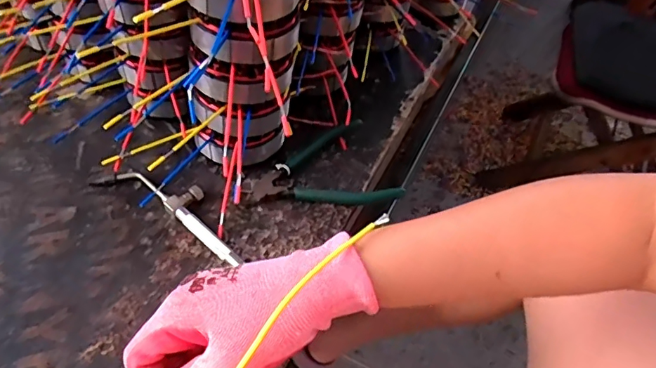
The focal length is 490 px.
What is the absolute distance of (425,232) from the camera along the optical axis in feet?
0.922

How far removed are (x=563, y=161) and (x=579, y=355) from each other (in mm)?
663

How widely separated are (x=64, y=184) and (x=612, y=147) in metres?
0.956

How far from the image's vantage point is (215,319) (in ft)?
0.843

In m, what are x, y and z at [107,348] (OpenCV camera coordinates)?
(-0.157, 0.117, 0.344)

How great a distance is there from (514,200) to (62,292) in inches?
13.01

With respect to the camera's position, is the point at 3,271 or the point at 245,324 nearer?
the point at 245,324

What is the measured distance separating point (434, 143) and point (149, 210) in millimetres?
974

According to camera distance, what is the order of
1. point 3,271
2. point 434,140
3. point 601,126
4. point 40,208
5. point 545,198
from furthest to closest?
1. point 434,140
2. point 601,126
3. point 40,208
4. point 3,271
5. point 545,198

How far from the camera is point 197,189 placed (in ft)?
1.405

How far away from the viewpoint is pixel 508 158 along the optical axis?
1.265 meters

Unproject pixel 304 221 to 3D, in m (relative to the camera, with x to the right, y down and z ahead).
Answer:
(-0.021, 0.033, 0.431)

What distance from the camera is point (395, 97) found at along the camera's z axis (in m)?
0.564

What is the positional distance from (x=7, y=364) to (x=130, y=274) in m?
0.097

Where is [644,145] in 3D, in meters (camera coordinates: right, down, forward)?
(0.598, -0.073, 0.933)

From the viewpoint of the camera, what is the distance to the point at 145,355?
0.265 m

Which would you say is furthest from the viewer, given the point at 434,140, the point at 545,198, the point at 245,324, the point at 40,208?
the point at 434,140

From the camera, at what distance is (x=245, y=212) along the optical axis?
434 millimetres

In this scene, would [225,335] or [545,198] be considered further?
[545,198]

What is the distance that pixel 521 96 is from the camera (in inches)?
56.01

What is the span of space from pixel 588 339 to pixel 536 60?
48.79 inches

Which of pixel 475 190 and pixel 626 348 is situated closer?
pixel 626 348

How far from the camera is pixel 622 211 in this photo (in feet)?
0.888
